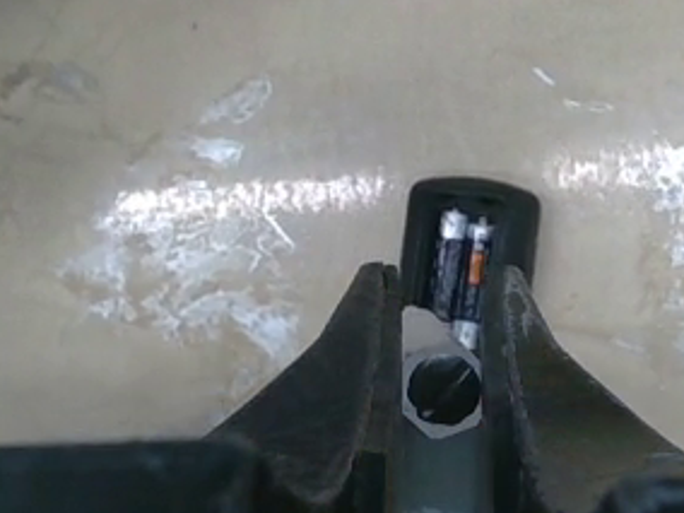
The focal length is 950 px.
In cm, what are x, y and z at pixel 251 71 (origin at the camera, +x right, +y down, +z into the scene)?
(-3.4, -7.2, 36.7)

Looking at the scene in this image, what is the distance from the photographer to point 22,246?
0.397 metres

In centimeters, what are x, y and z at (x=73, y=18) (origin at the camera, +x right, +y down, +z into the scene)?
(-10.8, -9.7, 39.2)

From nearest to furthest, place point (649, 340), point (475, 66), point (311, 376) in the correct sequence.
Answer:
point (311, 376), point (649, 340), point (475, 66)

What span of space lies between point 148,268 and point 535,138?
6.20 inches

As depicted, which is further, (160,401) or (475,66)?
(160,401)

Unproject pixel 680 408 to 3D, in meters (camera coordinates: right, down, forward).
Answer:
(0.114, 0.051, 0.314)

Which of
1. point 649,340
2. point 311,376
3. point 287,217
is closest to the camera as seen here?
point 311,376

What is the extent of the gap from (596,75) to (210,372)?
0.591 ft

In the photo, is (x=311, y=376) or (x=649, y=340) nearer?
(x=311, y=376)

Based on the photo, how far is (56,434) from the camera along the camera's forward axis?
0.390 metres

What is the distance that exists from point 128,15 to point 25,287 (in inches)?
4.57

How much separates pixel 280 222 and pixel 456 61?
89mm

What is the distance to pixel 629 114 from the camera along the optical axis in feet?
1.051

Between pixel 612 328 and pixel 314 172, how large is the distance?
12.3 cm

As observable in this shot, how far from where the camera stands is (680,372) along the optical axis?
0.314 m

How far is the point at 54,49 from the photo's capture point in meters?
0.395

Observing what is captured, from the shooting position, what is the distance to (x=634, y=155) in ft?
1.050

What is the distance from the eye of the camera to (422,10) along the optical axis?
0.345 m

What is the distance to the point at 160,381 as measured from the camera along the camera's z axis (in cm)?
37.6

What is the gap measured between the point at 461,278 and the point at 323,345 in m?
0.212

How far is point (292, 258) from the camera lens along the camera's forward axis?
360 millimetres
